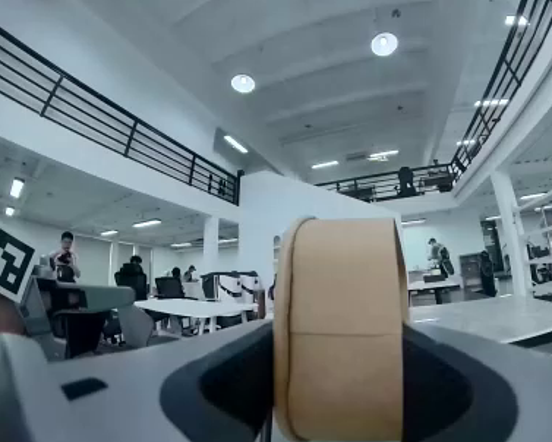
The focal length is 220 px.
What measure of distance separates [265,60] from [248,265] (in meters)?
4.91

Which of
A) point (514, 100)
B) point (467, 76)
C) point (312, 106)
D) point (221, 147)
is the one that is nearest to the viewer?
point (514, 100)

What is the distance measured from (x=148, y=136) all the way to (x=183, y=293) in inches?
114.84

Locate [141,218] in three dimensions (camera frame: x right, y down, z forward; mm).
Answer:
(-3294, -38, 5293)

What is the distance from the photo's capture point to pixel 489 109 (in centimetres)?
250.2

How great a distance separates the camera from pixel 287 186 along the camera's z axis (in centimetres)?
509.2

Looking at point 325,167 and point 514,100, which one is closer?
point 514,100

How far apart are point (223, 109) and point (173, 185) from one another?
2.66 meters

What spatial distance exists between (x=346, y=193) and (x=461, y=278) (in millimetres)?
4099

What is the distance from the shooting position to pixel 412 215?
505.0cm

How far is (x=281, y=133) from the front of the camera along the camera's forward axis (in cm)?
756.4

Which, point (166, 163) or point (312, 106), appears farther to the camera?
point (312, 106)

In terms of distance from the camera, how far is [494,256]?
4822 millimetres

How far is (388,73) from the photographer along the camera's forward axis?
464.2cm

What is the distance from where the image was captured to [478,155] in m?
2.73

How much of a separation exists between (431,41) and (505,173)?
12.461 feet

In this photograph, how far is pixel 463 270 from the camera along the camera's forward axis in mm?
4482

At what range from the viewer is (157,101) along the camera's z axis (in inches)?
168.50

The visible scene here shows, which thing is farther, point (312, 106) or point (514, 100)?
point (312, 106)

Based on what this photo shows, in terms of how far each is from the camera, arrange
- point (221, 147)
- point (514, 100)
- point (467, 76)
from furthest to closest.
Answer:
point (221, 147), point (467, 76), point (514, 100)

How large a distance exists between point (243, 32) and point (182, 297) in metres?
5.38

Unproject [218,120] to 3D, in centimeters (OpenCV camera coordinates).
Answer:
(-153.3, -251.4, 548.4)

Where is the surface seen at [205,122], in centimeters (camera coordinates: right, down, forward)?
(-183.3, -242.1, 537.2)
